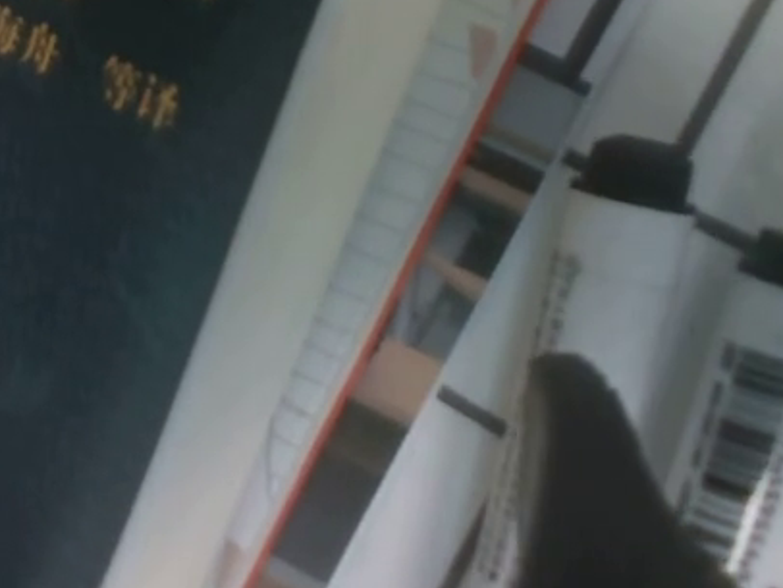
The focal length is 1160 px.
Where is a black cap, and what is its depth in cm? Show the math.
Pixel: (635, 172)
Edges: (588, 160), (688, 183)
Size in the image = √((688 − 588)² + (183 − 160)²) = 103 px
Actual size ≈ 1.3 cm
Depth = focal length × actual size ÷ size in the image = 1160 × 1.3 ÷ 103 = 14.6 cm
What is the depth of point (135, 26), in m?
0.125
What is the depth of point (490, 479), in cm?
17.2
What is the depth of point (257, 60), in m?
0.119
